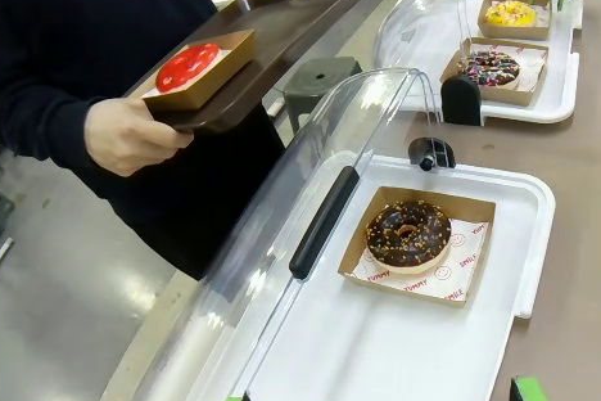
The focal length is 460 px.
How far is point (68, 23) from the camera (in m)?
0.433
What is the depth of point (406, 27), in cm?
60.1
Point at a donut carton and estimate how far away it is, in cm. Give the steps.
Location: (450, 282)
Edge pixels: (356, 228), (485, 257)
Size in the image = √((485 - 356)² + (257 - 228)²) = 132 px
True size ≈ 14.7 cm
Depth = focal length · true size / size in the image = 460 · 14.7 / 132 = 51.2 cm
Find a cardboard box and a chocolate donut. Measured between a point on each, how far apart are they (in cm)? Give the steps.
Cardboard box: pixel (466, 210), depth ≈ 51.4 cm
Chocolate donut: pixel (406, 237), depth ≈ 49.4 cm
Offset across the image ≈ 7.7 cm
Depth offset = 51.4 - 49.4 = 2.0 cm
Distance = √(offset across the image² + depth offset²) = √(7.7² + 2.0²) = 8.0 cm
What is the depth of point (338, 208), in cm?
32.1
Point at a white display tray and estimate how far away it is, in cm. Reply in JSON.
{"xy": [369, 381], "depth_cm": 44.1}
